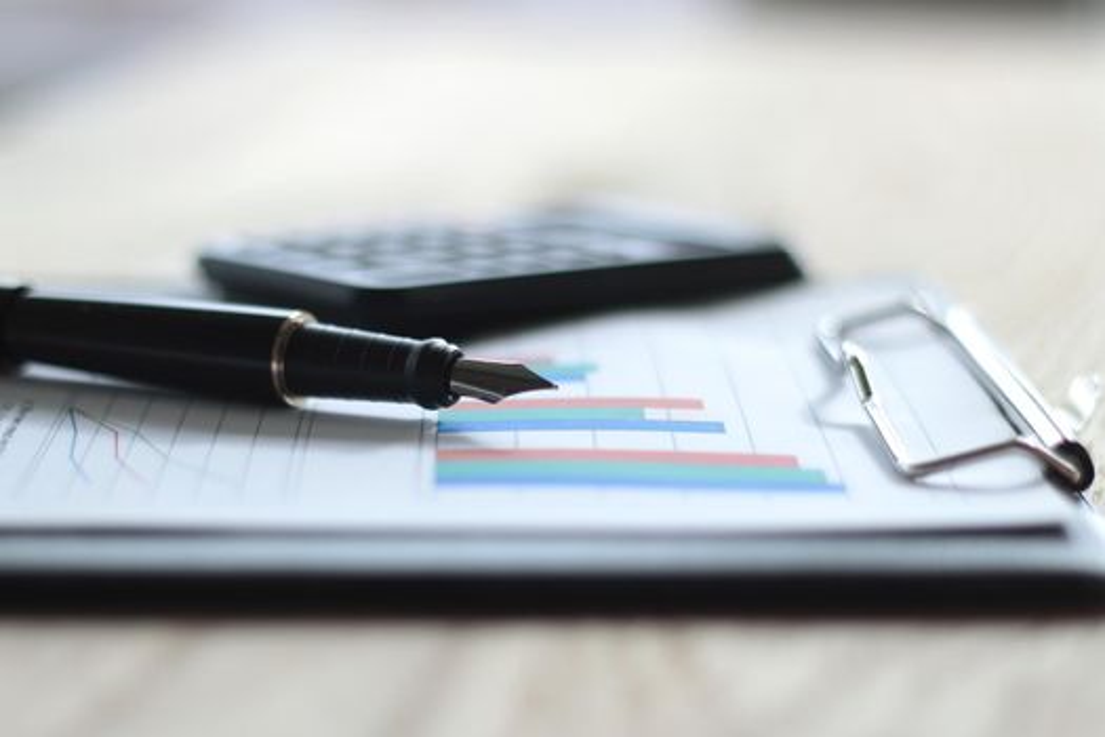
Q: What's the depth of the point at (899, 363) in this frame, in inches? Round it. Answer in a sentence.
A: The estimated depth of the point at (899, 363) from the camera is 15 in.
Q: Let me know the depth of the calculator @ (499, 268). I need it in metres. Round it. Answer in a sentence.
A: The distance between the lens and the calculator @ (499, 268) is 0.40 m.
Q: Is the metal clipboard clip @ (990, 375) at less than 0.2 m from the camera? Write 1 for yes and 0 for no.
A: 0
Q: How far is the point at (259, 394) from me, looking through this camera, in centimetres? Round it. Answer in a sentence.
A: Seen from the camera, the point at (259, 394) lies at a depth of 34 cm.
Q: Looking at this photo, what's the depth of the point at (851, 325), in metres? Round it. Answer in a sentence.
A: The camera is separated from the point at (851, 325) by 0.39 m.
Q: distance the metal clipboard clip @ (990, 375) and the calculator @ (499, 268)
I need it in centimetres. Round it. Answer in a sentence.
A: The actual distance between the metal clipboard clip @ (990, 375) and the calculator @ (499, 268) is close to 10 cm.
